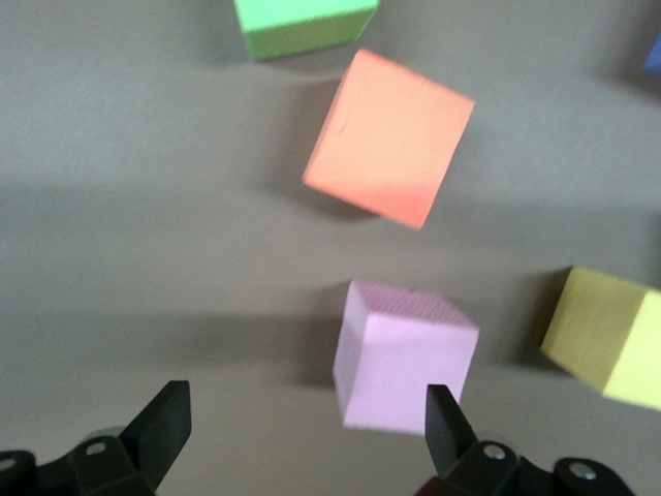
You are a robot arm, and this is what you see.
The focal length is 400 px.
How far off is the orange block near <394, 128> from the hand's fingertips, in meters? around 0.125 m
How far off is the green block near <279, 28> from the hand's fingertips, in meters? around 0.161 m
